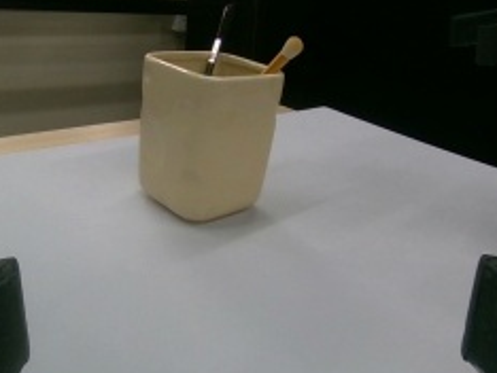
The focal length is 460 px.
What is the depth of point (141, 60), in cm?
176.5
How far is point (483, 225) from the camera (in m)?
0.411
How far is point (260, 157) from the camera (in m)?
0.351
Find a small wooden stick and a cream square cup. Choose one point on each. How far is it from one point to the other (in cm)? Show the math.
Small wooden stick: at (292, 47), depth ≈ 32.4 cm
Cream square cup: at (209, 113), depth ≈ 30.1 cm
Difference in the image plane ≈ 7.9 cm
Depth difference = 32.4 - 30.1 = 2.3 cm
Straight-line distance = sqrt(difference in the image plane^2 + depth difference^2) = sqrt(7.9^2 + 2.3^2) = 8.2 cm
